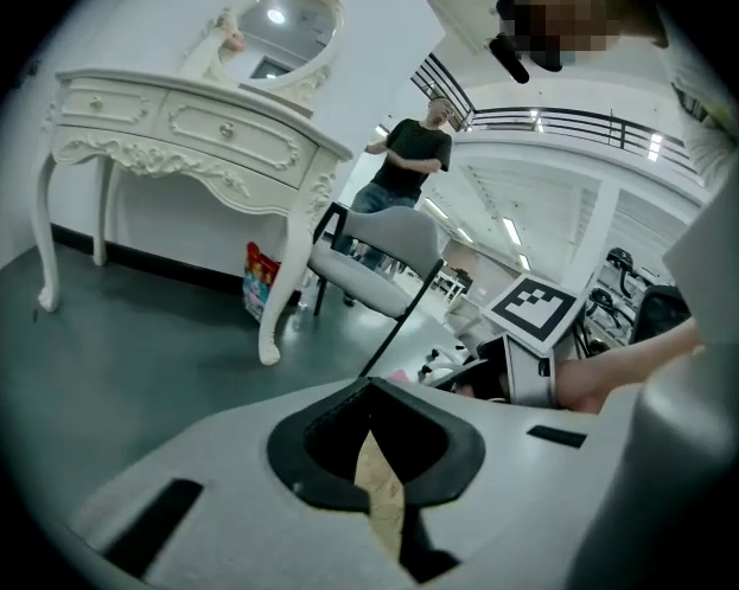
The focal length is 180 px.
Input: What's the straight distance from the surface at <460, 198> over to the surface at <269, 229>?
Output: My estimate is 188 in.
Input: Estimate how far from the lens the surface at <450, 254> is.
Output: Close to 219 in.
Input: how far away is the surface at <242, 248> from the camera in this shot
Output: Roughly 29 in.
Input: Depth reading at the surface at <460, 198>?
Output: That's 155 in.
